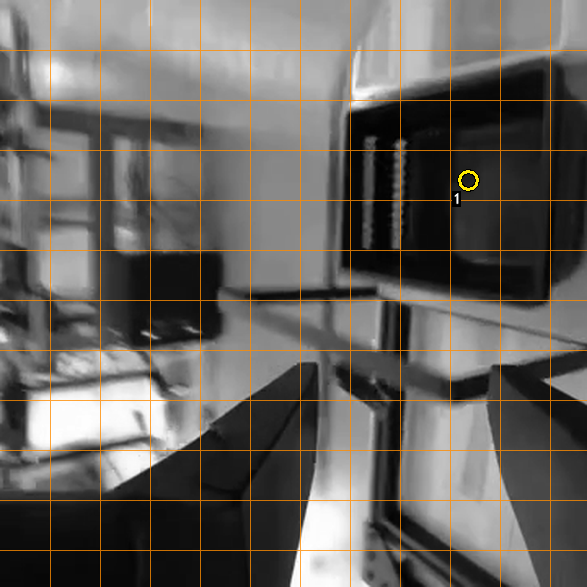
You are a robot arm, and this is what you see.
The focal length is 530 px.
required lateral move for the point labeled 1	right
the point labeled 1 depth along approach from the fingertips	10.2 inches
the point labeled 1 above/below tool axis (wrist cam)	0.4 inches up
